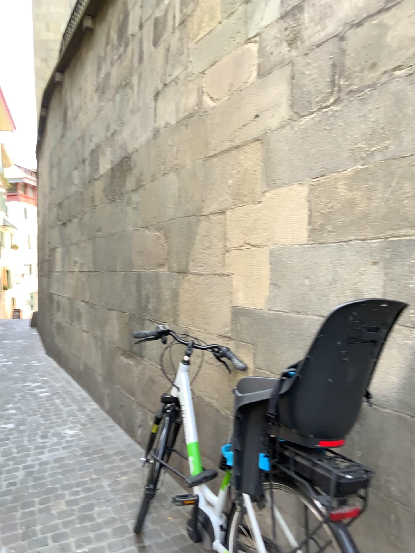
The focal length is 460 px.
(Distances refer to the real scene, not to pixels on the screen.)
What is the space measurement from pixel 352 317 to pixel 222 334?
1.25m

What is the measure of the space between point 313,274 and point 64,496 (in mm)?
2126

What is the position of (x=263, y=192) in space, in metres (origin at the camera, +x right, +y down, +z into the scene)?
(0.27, -0.40, 2.20)

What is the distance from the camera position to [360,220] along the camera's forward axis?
1.68 meters

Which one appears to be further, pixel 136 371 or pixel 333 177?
pixel 136 371

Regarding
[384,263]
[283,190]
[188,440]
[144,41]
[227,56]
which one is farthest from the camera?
[144,41]

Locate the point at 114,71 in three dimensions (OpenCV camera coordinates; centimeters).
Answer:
(-90, -196, 440)

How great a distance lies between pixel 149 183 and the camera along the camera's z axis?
3498 millimetres

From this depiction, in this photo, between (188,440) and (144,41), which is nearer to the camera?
(188,440)

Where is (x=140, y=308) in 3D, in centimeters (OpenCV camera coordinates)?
(-54, 27, 368)

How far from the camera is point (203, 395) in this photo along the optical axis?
101 inches

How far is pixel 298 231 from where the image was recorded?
1.99 metres

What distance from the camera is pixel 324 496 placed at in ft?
4.49

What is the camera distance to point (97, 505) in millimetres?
2713

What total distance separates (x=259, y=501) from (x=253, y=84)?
6.16ft

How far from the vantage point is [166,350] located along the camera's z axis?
10.6 feet

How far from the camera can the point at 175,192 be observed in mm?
3074

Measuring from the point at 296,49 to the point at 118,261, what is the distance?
100 inches

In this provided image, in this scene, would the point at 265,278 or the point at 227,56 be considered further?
the point at 227,56

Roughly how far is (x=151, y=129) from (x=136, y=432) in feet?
7.52

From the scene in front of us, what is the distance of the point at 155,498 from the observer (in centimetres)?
272

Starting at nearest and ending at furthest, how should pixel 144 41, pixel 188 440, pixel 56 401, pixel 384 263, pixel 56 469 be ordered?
pixel 384 263 → pixel 188 440 → pixel 56 469 → pixel 144 41 → pixel 56 401

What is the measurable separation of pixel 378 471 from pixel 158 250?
2.11 metres
